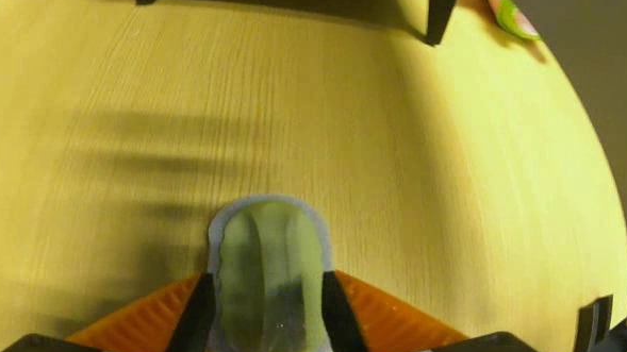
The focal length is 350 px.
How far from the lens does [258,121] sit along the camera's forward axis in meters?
0.24

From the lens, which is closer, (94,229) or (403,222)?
(94,229)

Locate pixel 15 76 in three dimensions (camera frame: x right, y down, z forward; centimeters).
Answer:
(-26.0, -8.8, 20.1)

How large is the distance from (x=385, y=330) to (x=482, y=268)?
172mm

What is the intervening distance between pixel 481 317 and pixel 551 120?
278 mm

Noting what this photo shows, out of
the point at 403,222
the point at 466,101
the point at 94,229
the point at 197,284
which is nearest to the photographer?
the point at 197,284

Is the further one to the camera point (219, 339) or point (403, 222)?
point (403, 222)

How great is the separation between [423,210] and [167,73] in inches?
9.19

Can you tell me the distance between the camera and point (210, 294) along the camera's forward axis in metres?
0.14

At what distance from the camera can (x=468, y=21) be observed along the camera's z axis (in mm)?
386

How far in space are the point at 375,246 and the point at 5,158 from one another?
0.28 metres

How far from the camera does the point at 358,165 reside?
25.1cm

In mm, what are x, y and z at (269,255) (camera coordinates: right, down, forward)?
(-21, 46, 166)

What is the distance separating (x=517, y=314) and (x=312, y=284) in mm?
201

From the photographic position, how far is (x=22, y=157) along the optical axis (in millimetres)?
182

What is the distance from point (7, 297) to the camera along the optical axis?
0.472ft

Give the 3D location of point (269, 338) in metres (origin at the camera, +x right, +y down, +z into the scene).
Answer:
(-0.017, 0.090, 0.146)

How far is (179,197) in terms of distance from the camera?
20.8 cm

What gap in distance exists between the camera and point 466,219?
0.26 meters

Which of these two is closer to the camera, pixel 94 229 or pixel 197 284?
pixel 197 284

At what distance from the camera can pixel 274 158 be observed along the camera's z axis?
0.775 ft

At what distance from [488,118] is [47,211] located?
1.272ft

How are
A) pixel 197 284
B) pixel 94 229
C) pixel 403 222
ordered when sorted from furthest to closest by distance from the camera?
pixel 403 222 → pixel 94 229 → pixel 197 284
